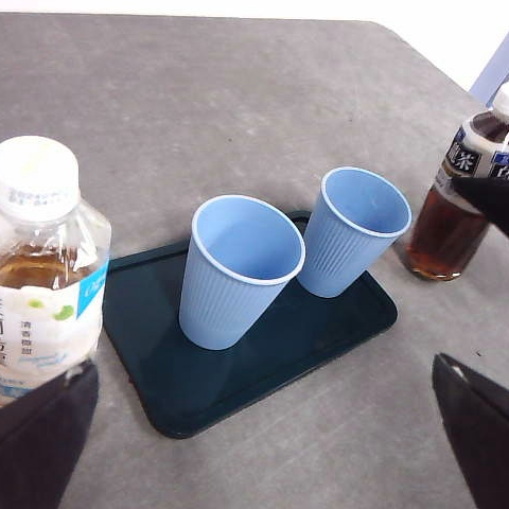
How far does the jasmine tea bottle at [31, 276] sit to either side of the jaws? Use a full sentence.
The off-center distance of the jasmine tea bottle at [31, 276] from the gripper centerline is 9.6 cm left.
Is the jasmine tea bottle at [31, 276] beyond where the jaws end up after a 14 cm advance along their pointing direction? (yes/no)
no
